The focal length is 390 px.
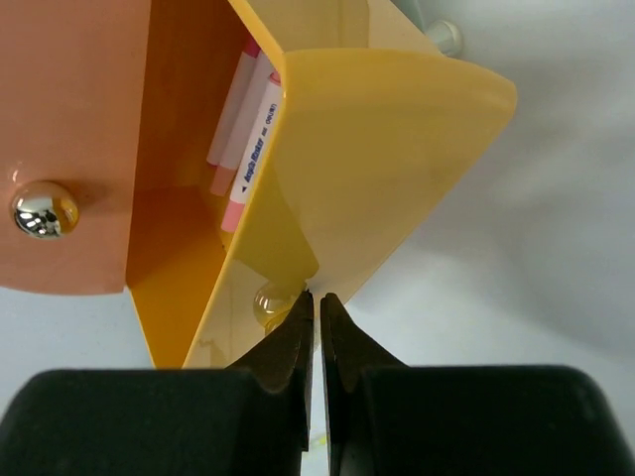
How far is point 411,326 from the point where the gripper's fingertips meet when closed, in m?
0.168

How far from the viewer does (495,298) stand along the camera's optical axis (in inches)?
9.31

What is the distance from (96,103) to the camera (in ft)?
0.430

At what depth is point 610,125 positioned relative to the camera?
0.575ft

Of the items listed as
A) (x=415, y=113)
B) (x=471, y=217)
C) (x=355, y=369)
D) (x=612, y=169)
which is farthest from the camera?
(x=471, y=217)

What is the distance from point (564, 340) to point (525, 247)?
0.176 feet

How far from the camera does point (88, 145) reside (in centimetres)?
14.3

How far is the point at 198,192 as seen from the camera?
318mm

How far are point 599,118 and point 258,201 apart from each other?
172 millimetres

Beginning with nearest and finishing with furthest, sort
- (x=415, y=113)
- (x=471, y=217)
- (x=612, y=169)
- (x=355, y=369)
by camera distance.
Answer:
(x=355, y=369) < (x=415, y=113) < (x=612, y=169) < (x=471, y=217)

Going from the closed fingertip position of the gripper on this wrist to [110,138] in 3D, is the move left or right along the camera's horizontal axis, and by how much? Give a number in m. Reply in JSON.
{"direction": "left", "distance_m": 0.077}

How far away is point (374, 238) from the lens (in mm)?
142

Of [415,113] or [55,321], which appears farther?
[55,321]

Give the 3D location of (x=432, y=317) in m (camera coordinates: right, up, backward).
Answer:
(0.077, -0.054, -0.279)

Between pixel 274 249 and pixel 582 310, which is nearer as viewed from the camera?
pixel 274 249

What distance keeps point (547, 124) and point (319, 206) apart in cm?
15.2

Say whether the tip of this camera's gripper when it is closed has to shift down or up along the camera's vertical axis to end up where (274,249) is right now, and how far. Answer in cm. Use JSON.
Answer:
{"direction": "up", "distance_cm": 2.0}

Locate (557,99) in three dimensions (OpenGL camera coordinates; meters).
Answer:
(0.115, 0.071, -0.190)

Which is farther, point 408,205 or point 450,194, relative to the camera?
point 450,194

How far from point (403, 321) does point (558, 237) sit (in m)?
0.133

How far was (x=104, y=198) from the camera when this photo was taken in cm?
16.9

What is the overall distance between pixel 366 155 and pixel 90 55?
9.0cm

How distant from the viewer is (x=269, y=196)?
0.094 m

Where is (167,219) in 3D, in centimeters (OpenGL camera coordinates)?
(-11.8, 1.7, -29.2)

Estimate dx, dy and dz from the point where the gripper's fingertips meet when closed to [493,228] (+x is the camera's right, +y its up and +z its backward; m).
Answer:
(0.102, 0.030, -0.081)

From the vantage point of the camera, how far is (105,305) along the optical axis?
751 mm

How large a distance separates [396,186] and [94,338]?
0.815 metres
